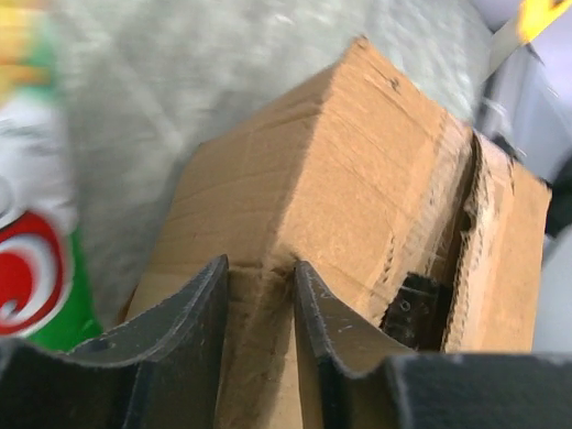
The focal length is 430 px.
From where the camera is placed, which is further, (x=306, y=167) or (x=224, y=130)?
(x=224, y=130)

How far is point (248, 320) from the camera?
0.14 m

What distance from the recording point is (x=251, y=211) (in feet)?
0.54

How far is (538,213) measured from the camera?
0.768 ft

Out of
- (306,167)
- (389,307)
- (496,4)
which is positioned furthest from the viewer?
(496,4)

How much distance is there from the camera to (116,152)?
28.0 centimetres

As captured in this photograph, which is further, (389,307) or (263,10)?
(263,10)

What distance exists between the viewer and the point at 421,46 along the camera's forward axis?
496 mm

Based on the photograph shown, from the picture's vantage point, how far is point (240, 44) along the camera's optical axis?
345mm

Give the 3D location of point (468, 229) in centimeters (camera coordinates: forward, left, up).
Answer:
(19.9, -8.4, -0.7)

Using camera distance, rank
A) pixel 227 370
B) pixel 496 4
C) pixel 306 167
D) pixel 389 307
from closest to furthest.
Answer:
pixel 227 370 < pixel 306 167 < pixel 389 307 < pixel 496 4

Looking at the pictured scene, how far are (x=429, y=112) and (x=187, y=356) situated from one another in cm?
15.6

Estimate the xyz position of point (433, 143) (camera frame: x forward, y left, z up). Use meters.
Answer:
(0.193, -0.066, 0.032)

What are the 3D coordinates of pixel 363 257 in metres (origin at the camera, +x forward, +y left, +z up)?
(0.166, -0.030, -0.017)

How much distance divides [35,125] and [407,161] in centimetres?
16.7

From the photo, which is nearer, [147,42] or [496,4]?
[147,42]

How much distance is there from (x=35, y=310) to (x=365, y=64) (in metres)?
0.18

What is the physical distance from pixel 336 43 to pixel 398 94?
0.26 m

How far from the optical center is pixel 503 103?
0.59 meters

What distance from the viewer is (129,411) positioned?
0.05 metres

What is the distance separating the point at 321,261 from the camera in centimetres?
15.4

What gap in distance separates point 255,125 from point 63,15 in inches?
6.32

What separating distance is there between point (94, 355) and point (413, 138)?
156 mm
